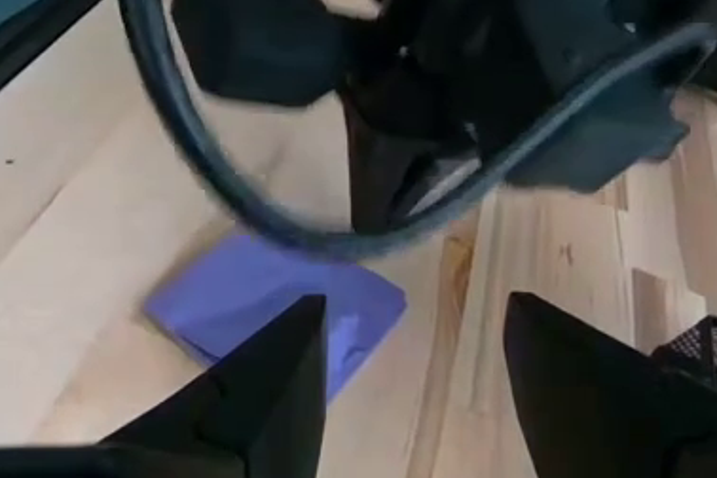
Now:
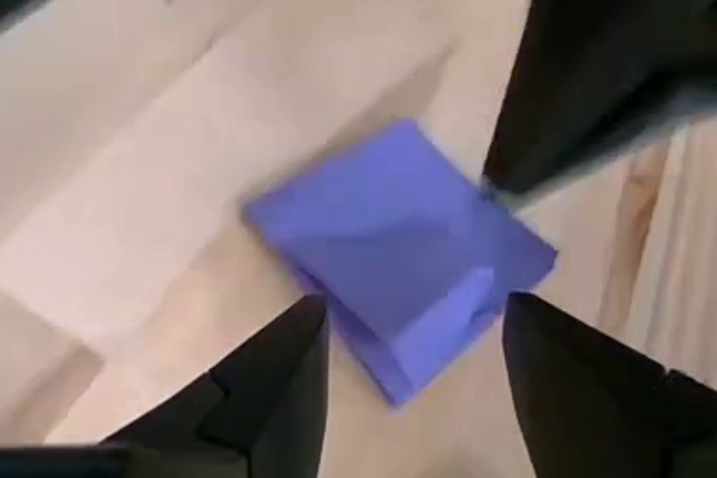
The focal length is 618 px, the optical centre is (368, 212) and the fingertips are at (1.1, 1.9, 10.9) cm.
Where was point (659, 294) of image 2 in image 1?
[482, 333]
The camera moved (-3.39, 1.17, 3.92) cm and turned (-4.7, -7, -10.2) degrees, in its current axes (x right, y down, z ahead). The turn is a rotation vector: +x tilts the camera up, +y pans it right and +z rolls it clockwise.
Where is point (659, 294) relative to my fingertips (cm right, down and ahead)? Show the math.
Same point in image 1: (482, 333)
Lens distortion: small
Corrected for the turn = (482, 333) rotated by (4.7, 7, 10.2) degrees = (540, 309)
Shift in x = 540 - 659 = -119 px
Pixels from centre = 540 - 368 = 172 px
Depth = (focal length * move right - pixels from centre * move ahead) / shift = (618 * (-3.39) - 172 * 3.92) / (-119) = (-2095.02 - 674.24) / (-119) = -2769.26 / (-119) = 23.3 cm
Right of the camera = (x - centre x) * depth / focal length = (659 - 368) * 23.3 / 618 = 11.0 cm
Down from the camera = (y - centre y) * depth / focal length = (294 - 212) * 23.3 / 618 = 3.1 cm
From the fingertips = (right, down, depth) - fingertips = (11.0, 3.1, 23.3) - (1.1, 1.9, 10.9) = (9.9, 1.2, 12.4) cm
Between the fingers? no
